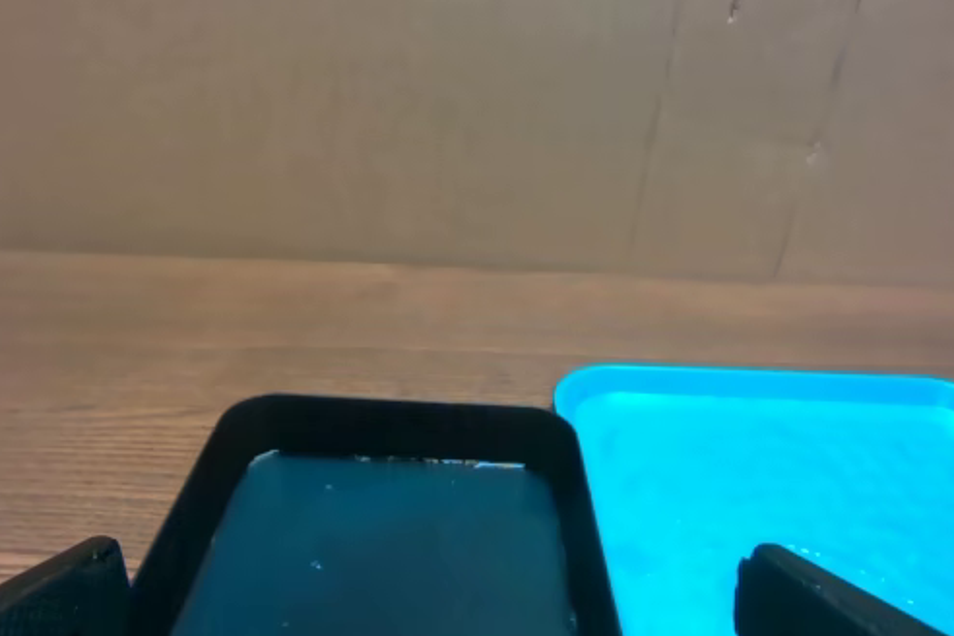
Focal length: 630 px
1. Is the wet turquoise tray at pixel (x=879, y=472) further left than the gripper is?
No
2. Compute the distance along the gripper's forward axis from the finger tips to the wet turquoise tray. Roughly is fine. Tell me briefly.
Approximately 22 centimeters.
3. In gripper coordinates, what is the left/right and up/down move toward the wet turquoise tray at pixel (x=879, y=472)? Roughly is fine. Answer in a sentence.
Move 26 centimeters to the right and 15 centimeters down.
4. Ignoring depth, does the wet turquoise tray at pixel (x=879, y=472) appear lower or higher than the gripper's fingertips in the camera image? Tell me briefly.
In the camera image, the wet turquoise tray at pixel (x=879, y=472) appears higher than the gripper's fingertips.
